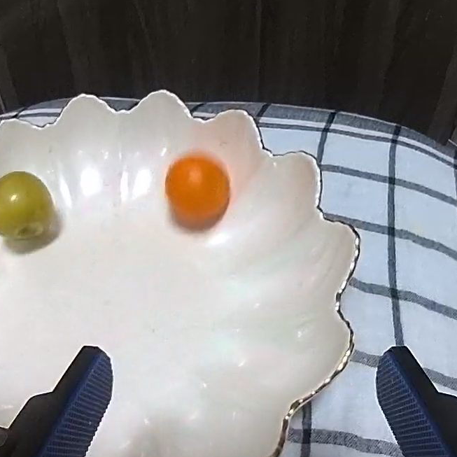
width of the orange mandarin located at (198, 190) in scene (inches): 1.7
line length the white scalloped bowl located at (134, 311) to the yellow-green fruit located at (19, 204) (inches): 3.9
distant one of the cloth located at (434, 255), the yellow-green fruit located at (19, 204): cloth
